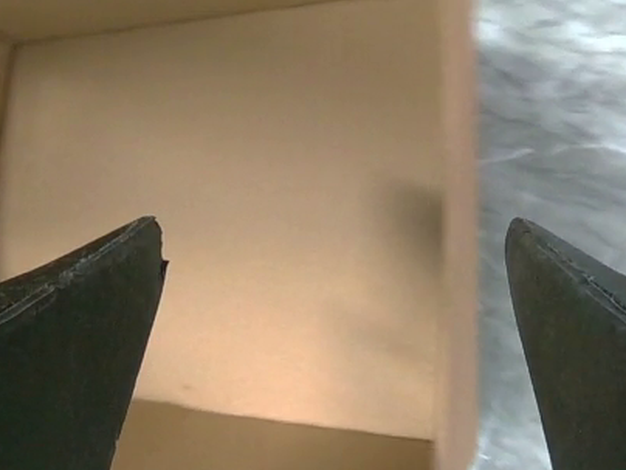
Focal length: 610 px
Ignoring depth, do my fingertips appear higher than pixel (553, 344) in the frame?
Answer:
Yes.
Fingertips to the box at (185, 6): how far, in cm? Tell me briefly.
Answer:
It's 18.9 cm.
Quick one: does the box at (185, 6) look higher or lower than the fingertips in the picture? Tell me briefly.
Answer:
The box at (185, 6) is higher in the picture.
